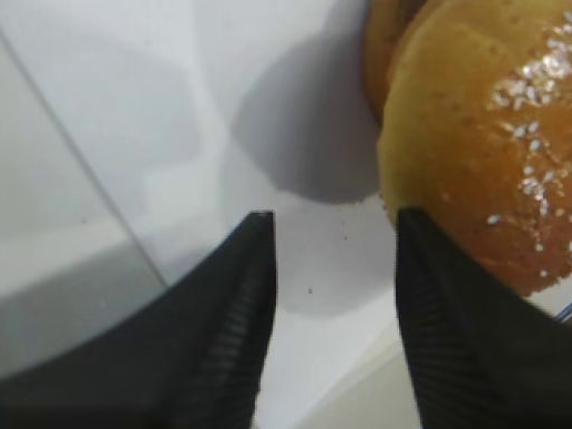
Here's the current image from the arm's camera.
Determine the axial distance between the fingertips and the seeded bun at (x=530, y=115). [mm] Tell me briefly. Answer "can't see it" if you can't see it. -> 8 mm forward.
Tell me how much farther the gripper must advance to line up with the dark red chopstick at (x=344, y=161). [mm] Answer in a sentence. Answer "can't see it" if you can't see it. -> can't see it
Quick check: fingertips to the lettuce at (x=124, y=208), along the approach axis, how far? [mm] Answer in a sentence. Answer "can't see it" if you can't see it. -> can't see it
